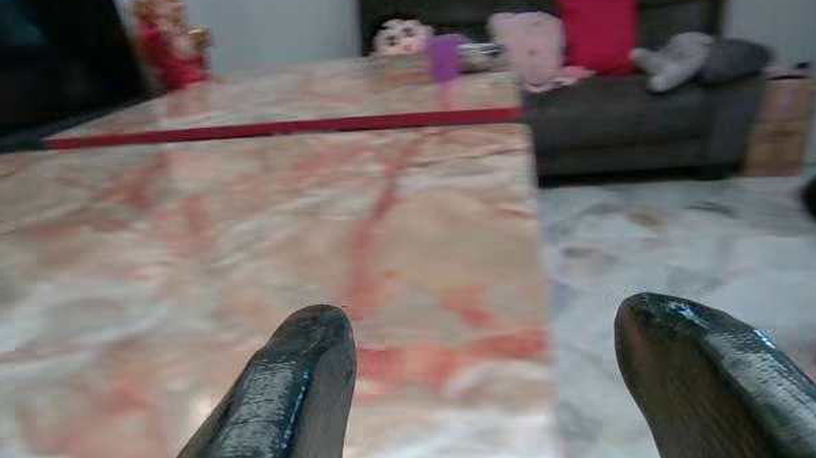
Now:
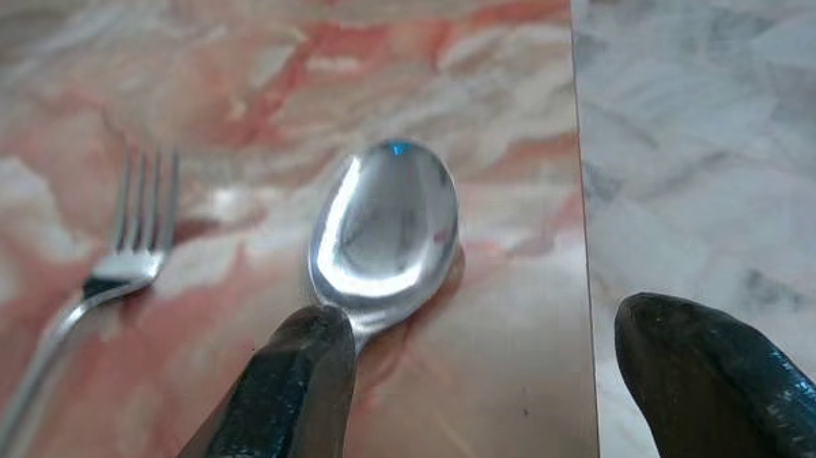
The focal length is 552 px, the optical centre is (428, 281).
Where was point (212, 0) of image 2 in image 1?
[253, 305]
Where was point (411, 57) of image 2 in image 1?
[421, 384]
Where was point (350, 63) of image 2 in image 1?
[368, 384]
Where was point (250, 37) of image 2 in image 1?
hidden
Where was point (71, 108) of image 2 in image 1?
[122, 406]
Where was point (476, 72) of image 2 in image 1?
[476, 405]
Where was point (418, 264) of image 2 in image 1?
out of view
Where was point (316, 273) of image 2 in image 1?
out of view
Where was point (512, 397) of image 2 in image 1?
out of view
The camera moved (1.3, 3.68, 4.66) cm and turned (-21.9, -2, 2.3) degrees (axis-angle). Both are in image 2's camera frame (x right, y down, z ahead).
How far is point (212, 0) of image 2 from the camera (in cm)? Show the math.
Same point in image 1: (253, 305)
Lens distortion: small
Corrected for the turn = (253, 305) rotated by (21.9, 2, -2.3) degrees = (262, 95)
Parallax in y = 95 - 0 = 95 px
Pixels from centre = 95 - 281 = -186 px
Depth = (focal length · move down - pixels from centre · move ahead) / parallax = (552 · 3.68 - (-186) · 4.66) / 95 = (2031.36 - (-866.76)) / 95 = 2898.12 / 95 = 30.5 cm
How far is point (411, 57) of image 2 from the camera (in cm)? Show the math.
Same point in image 1: (421, 384)
Lens distortion: small
Corrected for the turn = (421, 384) rotated by (21.9, 2, -2.3) degrees = (440, 170)
Parallax in y = 170 - 57 = 113 px
Pixels from centre = 170 - 281 = -111 px
Depth = (focal length · move down - pixels from centre · move ahead) / parallax = (552 · 3.68 - (-111) · 4.66) / 113 = (2031.36 - (-517.26)) / 113 = 2548.62 / 113 = 22.6 cm
